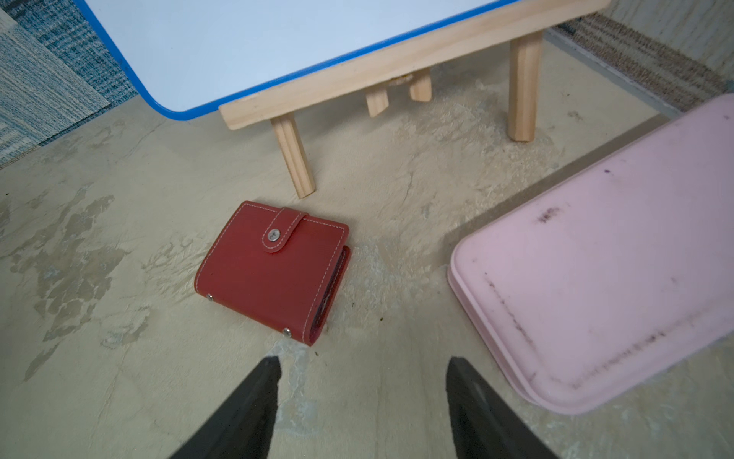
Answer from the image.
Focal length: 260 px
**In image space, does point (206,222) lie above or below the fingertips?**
In the photo, point (206,222) is above the fingertips.

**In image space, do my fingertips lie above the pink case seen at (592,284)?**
No.

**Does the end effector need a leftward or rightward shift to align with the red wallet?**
The side of the gripper that the red wallet is on is the left.

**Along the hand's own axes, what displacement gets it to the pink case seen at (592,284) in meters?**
The end effector reaches the pink case with its fingertips after moving 0.114 metres right, 0.007 metres up and 0.041 metres forward.

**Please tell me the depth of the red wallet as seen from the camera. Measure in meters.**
From the viewpoint of this photo, the red wallet is 0.188 metres away.

